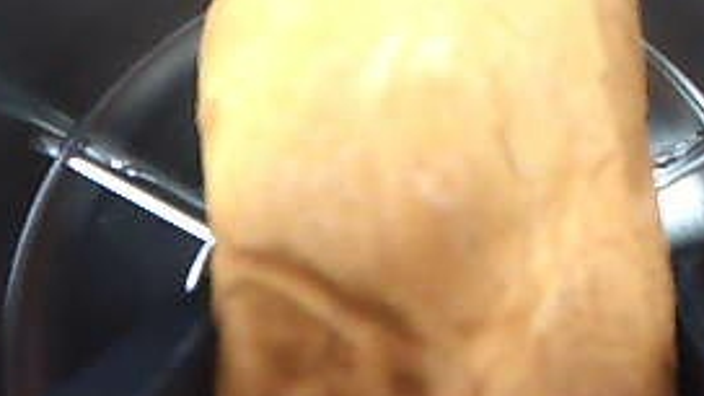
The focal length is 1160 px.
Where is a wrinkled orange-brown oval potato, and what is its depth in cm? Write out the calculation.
Pixel: (436, 273)
Opposite edges: (209, 287), (668, 247)
Size in pixels = √((668 - 209)² + (287 - 247)²) = 461 px
Real size ≈ 4.1 cm
Distance = focal length × real size / size in pixels = 1160 × 4.1 / 461 = 10.3 cm
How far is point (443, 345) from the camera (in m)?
0.095
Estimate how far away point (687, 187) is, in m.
0.158
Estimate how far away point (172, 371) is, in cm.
9.7
